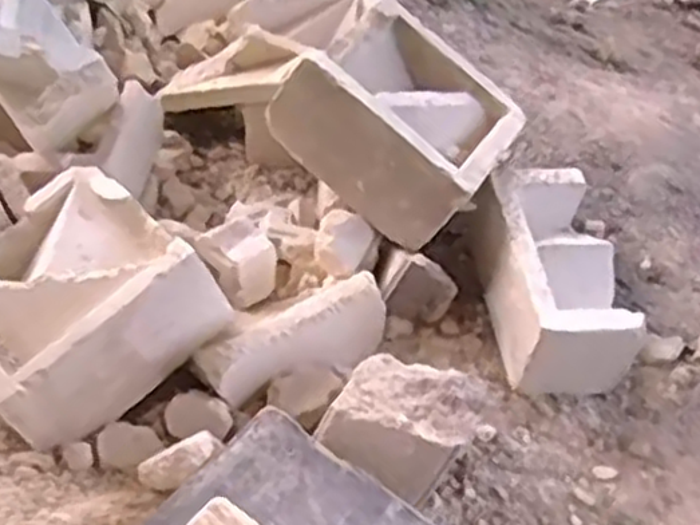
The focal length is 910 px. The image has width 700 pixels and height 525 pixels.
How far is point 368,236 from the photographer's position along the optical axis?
874 millimetres

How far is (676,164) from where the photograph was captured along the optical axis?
1049 millimetres

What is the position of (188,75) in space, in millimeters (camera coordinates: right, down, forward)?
(-182, -210, 1014)

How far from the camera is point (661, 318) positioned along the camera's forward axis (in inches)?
35.29

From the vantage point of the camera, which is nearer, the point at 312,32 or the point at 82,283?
the point at 82,283

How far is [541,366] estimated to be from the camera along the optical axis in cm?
85.4

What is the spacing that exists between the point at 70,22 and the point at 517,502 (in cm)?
72.3

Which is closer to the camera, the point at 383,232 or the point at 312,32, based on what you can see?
the point at 383,232

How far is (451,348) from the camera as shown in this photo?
87.7 cm

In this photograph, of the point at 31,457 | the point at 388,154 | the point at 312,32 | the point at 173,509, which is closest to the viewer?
the point at 173,509

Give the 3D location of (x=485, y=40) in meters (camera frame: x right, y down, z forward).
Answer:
(0.176, -0.288, 1.189)

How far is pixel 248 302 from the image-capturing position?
840mm

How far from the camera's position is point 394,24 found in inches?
36.77

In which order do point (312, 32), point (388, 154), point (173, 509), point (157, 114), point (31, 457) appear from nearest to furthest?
point (173, 509)
point (31, 457)
point (388, 154)
point (157, 114)
point (312, 32)

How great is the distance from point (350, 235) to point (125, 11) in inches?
17.63

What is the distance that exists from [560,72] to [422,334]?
18.20 inches

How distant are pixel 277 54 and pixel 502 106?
9.79 inches

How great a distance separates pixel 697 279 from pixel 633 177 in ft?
0.464

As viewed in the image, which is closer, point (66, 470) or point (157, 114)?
point (66, 470)

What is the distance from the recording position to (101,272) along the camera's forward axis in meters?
0.749

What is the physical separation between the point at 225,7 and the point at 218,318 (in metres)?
0.530

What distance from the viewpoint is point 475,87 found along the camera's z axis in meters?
0.946

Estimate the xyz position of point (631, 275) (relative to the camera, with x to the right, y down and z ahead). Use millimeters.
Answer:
(285, 13, 933)
